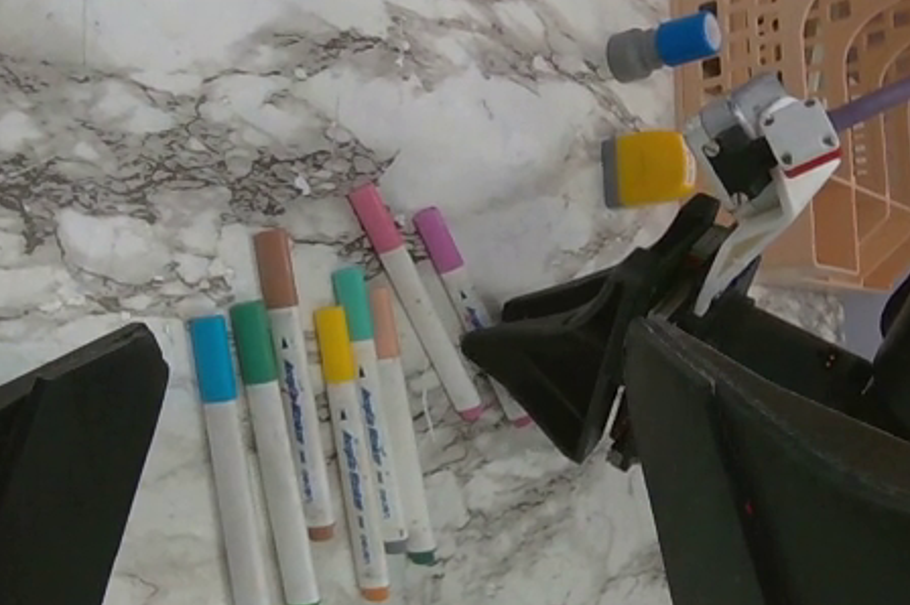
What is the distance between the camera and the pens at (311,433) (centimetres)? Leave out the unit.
30.7
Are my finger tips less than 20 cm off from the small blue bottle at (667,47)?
no
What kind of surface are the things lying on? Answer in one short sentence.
They are lying on a white surface with a grey marble pattern.
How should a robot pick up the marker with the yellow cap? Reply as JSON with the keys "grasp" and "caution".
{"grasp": "Close the jaws across the middle of the barrel, one on each long side", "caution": "Avoid knocking the markers lying close beside it, and don't pull on the cap"}
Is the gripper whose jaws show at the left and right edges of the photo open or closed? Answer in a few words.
It is open.
